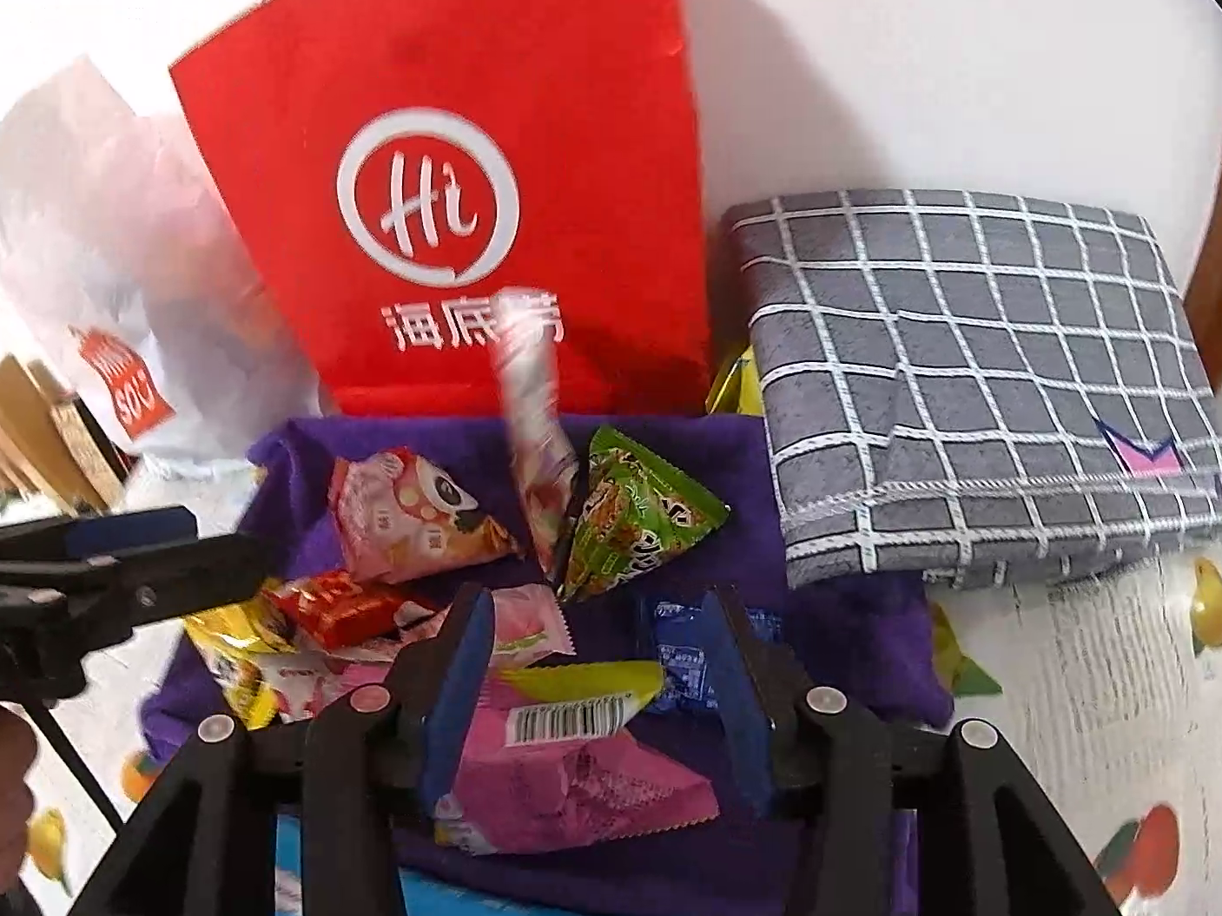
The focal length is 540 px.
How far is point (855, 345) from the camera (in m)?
0.230
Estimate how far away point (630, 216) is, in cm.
19.7
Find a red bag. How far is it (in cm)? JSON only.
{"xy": [458, 157], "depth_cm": 18.0}
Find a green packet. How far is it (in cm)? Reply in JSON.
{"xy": [631, 522], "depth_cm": 21.2}
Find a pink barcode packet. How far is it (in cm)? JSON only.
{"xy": [571, 774], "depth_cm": 13.5}
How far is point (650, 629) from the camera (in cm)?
21.1
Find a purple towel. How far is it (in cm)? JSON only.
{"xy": [743, 481], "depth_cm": 24.7}
